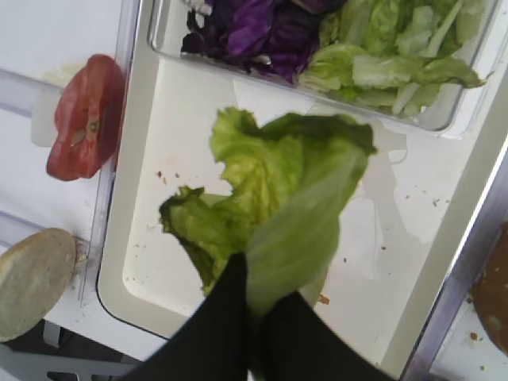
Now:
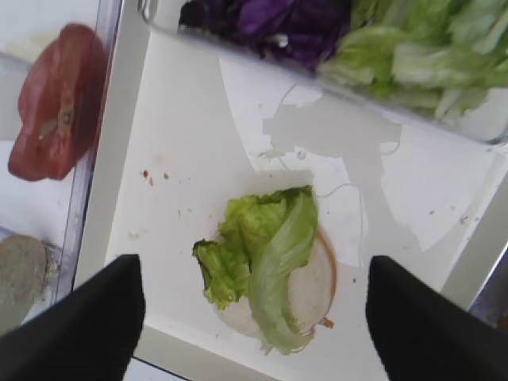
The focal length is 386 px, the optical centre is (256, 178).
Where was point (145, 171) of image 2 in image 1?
[159, 171]
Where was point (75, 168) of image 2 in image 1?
[100, 171]
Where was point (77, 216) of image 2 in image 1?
[102, 213]
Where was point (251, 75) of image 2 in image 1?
[243, 88]
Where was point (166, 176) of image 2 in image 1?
[177, 175]
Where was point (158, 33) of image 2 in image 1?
[165, 59]
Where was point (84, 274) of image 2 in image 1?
[109, 263]
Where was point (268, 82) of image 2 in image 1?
[258, 93]
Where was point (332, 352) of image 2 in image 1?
hidden
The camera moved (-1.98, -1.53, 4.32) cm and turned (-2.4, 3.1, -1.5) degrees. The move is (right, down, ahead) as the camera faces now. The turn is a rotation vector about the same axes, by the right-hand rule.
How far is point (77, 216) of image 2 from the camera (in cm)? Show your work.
Same point in image 1: (102, 213)
Lens distortion: small
With the camera's turn undone = (102, 213) rotated by (2.4, -3.1, 1.5) degrees = (77, 193)
Parallax in y = 193 - 216 = -23 px
Pixels from centre = 193 - 178 = 15 px
Depth = (focal length * move down - pixels from centre * move ahead) / parallax = (386 * (-1.53) - 15 * 4.32) / (-23) = (-590.58 - 64.8) / (-23) = -655.38 / (-23) = 28.5 cm
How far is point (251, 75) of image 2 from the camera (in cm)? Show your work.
Same point in image 1: (243, 88)
Lens distortion: small
With the camera's turn undone = (243, 88) rotated by (2.4, -3.1, 1.5) degrees = (224, 70)
Parallax in x = 224 - 251 = -27 px
Pixels from centre = 224 - 256 = -32 px
Depth = (focal length * move right - pixels from centre * move ahead) / parallax = (386 * (-1.98) - (-32) * 4.32) / (-27) = (-764.28 - (-138.24)) / (-27) = -626.04 / (-27) = 23.2 cm
